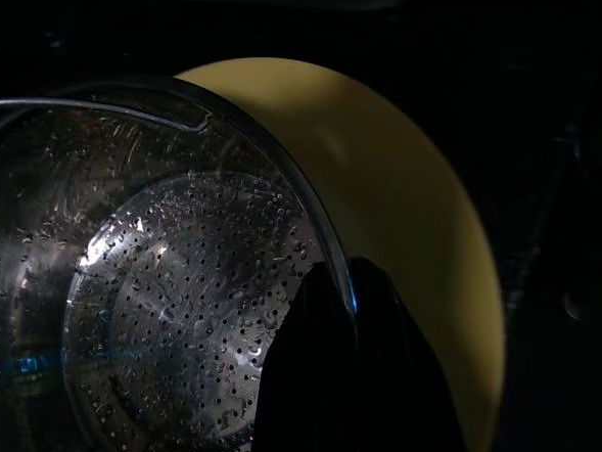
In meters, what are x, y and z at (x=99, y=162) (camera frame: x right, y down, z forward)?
(-0.073, -0.023, 0.151)

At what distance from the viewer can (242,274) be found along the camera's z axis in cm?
15.2

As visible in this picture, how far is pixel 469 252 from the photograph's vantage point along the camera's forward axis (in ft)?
0.419

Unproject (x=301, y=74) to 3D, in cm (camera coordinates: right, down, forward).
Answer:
(0.0, -5.9, 16.1)

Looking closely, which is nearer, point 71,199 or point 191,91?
point 191,91

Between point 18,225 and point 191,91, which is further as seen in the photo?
point 18,225

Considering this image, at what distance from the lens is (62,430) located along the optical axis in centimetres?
16.3

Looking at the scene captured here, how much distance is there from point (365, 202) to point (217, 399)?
8.9 centimetres

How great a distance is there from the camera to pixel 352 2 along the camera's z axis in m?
0.180

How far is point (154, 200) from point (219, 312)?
5.1 centimetres

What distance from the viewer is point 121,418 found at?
16.4 centimetres

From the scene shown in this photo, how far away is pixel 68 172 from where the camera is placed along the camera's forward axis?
0.496ft

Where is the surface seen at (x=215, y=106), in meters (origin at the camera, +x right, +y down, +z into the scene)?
(-0.020, -0.029, 0.100)

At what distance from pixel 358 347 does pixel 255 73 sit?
0.129 m

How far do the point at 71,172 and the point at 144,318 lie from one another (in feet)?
0.201

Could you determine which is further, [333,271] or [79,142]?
[79,142]

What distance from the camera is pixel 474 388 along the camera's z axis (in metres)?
0.120

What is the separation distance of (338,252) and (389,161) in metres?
0.072

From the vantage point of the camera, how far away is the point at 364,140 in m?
0.151

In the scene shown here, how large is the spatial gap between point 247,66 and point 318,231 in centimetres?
11.1

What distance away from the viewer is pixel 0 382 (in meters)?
0.160
